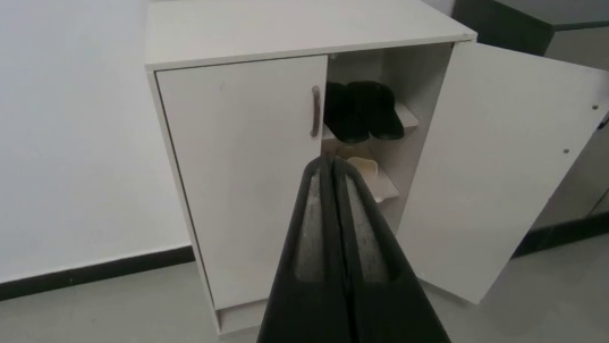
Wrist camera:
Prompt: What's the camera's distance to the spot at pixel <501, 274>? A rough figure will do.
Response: 113 centimeters.

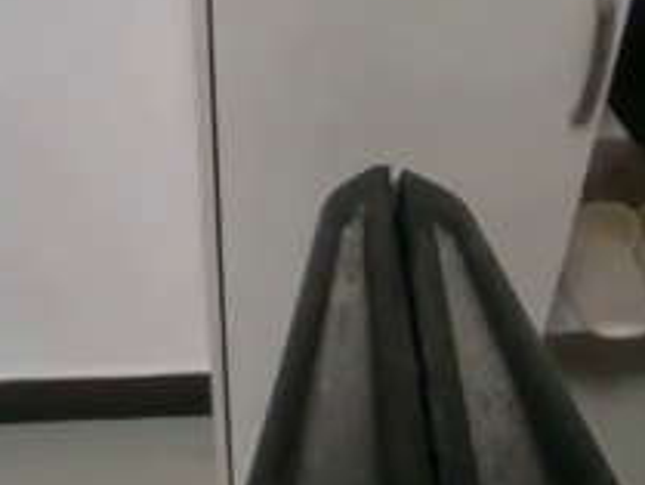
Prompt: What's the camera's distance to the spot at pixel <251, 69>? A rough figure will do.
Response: 55 centimeters.

